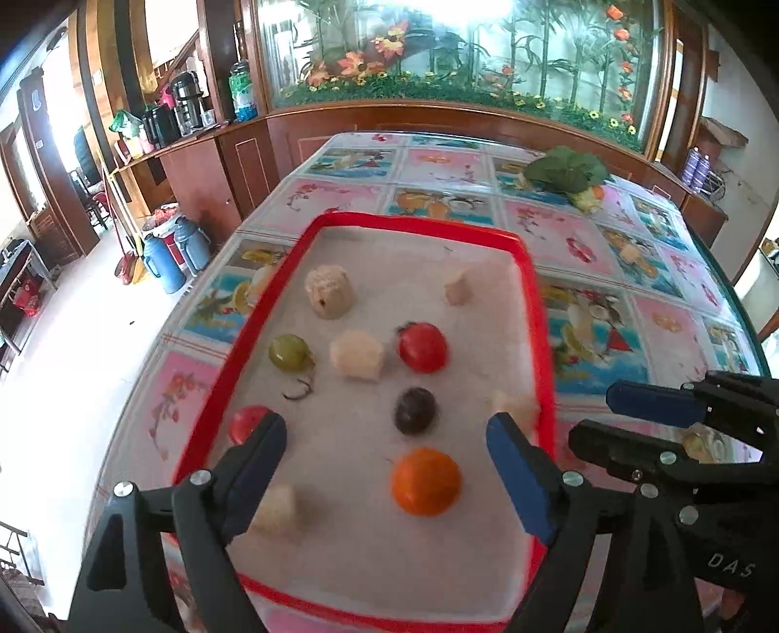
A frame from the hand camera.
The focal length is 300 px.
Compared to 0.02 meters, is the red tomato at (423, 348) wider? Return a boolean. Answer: True
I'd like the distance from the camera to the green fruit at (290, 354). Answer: 0.182 meters.
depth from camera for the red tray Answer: 0.156 meters.
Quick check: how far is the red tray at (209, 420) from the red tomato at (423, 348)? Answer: 0.140 meters.
